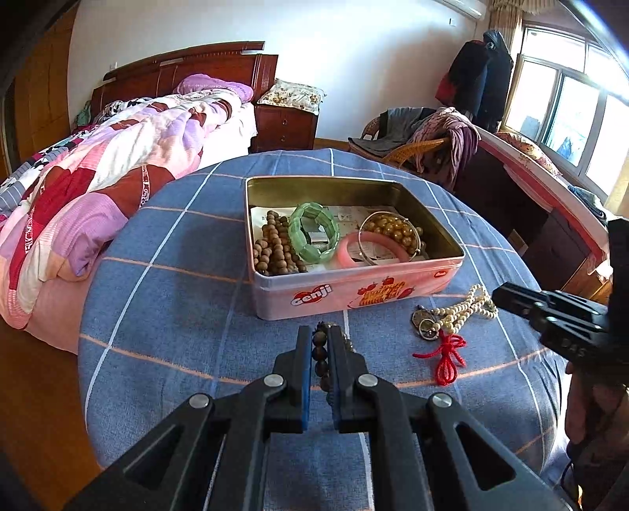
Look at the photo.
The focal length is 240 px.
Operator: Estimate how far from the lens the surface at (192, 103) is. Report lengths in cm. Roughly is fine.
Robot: 79 cm
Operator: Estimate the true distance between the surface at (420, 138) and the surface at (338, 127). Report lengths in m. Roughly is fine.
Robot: 1.43 m
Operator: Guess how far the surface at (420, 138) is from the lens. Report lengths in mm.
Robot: 947 mm
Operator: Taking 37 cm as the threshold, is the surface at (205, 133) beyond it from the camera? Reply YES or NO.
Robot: YES
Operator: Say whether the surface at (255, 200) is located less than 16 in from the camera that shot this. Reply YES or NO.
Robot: YES
